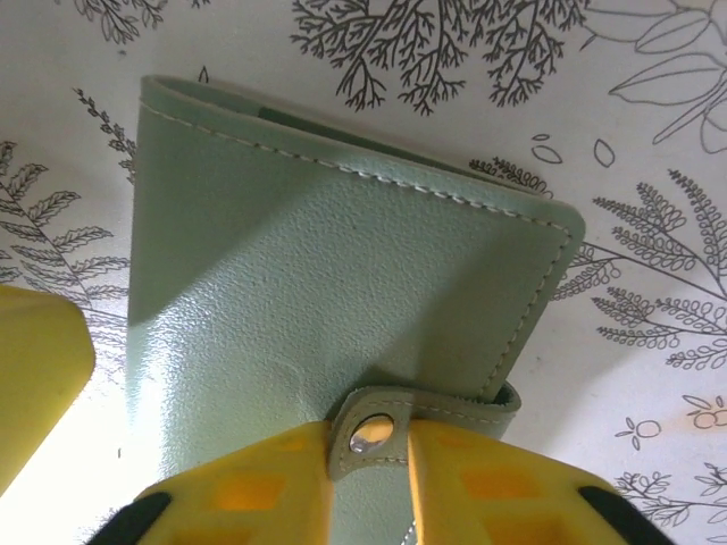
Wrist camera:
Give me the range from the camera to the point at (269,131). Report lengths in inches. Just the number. 2.6
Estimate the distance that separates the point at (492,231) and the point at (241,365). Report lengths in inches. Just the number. 2.1
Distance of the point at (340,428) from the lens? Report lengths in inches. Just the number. 3.2
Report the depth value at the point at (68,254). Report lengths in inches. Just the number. 3.9
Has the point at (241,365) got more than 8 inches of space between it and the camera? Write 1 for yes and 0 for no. 0
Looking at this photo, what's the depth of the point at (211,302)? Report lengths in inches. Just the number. 3.2
